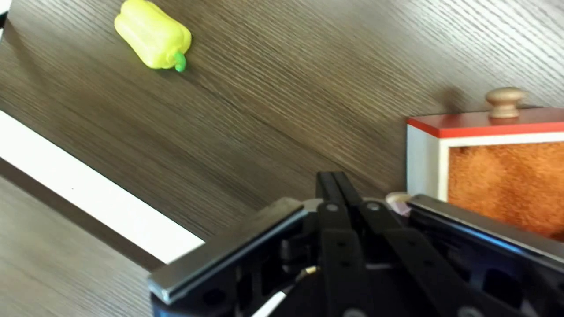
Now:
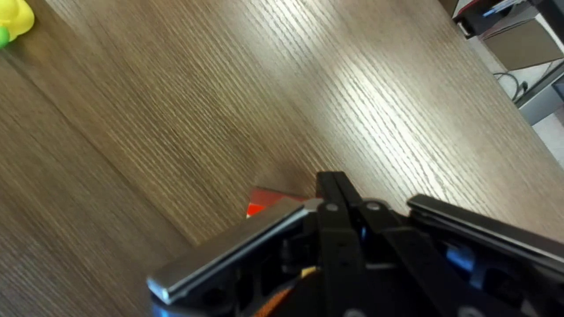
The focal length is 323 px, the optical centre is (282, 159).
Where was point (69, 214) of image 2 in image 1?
[261, 179]
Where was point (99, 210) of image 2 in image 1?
[283, 171]
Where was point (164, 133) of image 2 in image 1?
[316, 94]
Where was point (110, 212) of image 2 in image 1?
[291, 170]
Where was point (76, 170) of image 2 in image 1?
[256, 145]
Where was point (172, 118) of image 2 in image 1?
[319, 79]
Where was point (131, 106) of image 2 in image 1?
[283, 80]
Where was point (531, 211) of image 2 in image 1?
out of view
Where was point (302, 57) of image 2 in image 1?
out of view
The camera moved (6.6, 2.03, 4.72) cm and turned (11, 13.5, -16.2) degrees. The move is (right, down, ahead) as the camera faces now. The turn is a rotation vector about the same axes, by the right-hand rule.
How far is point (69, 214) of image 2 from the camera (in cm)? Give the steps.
In image 1: (261, 179)
Lens distortion: small
With the camera's turn undone = (261, 179) rotated by (-11, -13.5, 16.2) degrees = (166, 226)
Parallax in x = 166 - 69 = 97 px
Pixels from centre = 166 - 282 = -116 px
Depth = (focal length · move right - pixels from centre · move ahead) / parallax = (323 · 6.6 - (-116) · 4.72) / 97 = (2131.8 - (-547.52)) / 97 = 2679.32 / 97 = 27.6 cm
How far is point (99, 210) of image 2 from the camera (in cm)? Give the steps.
In image 1: (283, 171)
Lens distortion: small
With the camera's turn undone = (283, 171) rotated by (-11, -13.5, 16.2) degrees = (193, 224)
Parallax in x = 193 - 99 = 94 px
Pixels from centre = 193 - 282 = -89 px
Depth = (focal length · move right - pixels from centre · move ahead) / parallax = (323 · 6.6 - (-89) · 4.72) / 94 = (2131.8 - (-420.08)) / 94 = 2551.88 / 94 = 27.1 cm
